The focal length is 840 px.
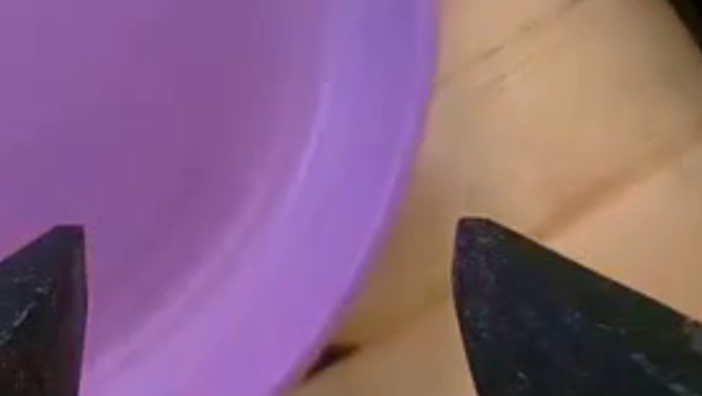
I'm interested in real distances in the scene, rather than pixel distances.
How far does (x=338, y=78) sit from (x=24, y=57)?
6.1cm

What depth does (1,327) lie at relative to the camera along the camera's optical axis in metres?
0.071

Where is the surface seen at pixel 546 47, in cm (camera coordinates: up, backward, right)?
(2.9, -16.4, 3.6)

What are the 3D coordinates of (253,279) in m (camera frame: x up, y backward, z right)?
(-0.015, -0.154, -0.018)

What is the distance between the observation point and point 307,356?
0.140 meters

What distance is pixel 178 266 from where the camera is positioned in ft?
0.515

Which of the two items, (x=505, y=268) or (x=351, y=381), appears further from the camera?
(x=351, y=381)

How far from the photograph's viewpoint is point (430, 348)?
0.166m

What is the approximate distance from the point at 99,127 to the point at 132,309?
1.39 inches

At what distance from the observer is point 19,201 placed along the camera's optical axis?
0.502 feet

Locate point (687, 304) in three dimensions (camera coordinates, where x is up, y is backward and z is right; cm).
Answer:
(-1.9, -17.2, 6.1)

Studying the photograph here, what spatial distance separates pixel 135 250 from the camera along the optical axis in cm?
15.6

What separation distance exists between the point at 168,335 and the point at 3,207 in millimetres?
40

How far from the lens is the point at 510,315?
0.094 m

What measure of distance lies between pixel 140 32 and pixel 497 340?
93 millimetres

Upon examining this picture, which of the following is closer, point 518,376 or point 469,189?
point 518,376

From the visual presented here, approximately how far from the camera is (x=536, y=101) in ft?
0.540

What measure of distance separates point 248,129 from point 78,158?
0.033 meters

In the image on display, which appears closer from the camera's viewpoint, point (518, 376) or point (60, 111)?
point (518, 376)

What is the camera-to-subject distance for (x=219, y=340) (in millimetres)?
151

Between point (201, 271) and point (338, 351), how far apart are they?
0.098ft
